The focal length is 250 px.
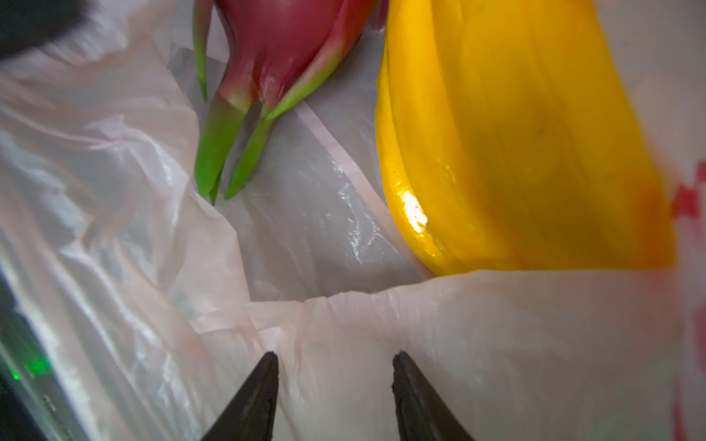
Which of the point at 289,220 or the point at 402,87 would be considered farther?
the point at 289,220

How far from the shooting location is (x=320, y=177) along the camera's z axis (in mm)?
153

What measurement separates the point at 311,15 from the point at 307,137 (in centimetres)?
5.9

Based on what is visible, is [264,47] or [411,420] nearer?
[411,420]

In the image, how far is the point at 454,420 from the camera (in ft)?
0.206

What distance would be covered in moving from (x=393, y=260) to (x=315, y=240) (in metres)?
0.048

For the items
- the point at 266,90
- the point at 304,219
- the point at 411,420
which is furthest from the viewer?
the point at 304,219

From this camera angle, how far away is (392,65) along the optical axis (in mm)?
106

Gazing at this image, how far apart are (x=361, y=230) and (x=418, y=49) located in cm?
8.7

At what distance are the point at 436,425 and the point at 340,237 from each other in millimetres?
98

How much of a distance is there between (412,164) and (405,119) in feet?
0.058

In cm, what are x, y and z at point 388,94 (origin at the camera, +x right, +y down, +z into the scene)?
(2.4, -5.9, 12.1)

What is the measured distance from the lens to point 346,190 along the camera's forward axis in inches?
5.92

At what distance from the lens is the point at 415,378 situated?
2.97 inches

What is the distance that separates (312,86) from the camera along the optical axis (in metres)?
0.128

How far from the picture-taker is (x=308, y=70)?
123 millimetres

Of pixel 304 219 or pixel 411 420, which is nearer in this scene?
pixel 411 420

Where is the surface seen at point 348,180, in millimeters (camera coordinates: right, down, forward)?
(6, -24, 151)

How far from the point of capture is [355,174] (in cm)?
15.1

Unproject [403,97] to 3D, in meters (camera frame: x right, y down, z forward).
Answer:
(0.027, -0.049, 0.103)

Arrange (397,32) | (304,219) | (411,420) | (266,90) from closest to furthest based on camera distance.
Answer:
(411,420) → (397,32) → (266,90) → (304,219)

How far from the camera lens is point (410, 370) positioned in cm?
7.8
